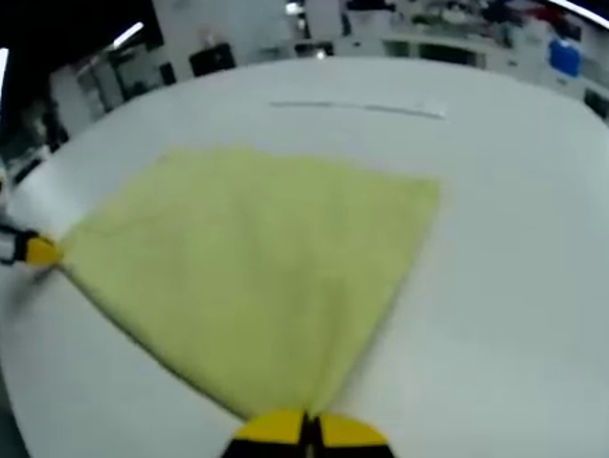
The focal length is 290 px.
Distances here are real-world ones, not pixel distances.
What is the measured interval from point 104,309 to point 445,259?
25.7cm

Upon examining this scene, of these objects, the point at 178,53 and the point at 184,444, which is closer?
the point at 184,444

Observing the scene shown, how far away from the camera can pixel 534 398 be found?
0.095m

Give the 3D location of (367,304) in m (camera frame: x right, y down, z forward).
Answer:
(0.035, 0.040, 0.153)

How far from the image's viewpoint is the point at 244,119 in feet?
1.576

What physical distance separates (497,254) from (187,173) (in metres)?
0.333

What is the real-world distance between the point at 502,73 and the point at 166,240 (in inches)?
93.53

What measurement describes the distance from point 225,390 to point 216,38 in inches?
117.12

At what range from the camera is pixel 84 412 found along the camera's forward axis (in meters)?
0.121

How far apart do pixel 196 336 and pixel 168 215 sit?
154 mm

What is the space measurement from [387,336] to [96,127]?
163.0 cm

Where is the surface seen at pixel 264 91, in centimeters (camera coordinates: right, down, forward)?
(-9.2, -33.2, 64.1)

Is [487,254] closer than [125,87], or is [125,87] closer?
[487,254]

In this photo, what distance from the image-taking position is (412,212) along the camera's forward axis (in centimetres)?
21.0

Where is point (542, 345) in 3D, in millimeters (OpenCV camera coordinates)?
(136, 59, 115)

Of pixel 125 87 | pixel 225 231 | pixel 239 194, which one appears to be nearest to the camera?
pixel 225 231

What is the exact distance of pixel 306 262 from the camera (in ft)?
0.603

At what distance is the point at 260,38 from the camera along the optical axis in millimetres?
2421

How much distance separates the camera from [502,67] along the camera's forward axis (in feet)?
5.047

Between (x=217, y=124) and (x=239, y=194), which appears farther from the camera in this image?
(x=217, y=124)

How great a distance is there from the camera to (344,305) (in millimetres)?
153

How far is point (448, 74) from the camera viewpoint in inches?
24.68

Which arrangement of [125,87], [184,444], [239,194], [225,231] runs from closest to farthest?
[184,444]
[225,231]
[239,194]
[125,87]
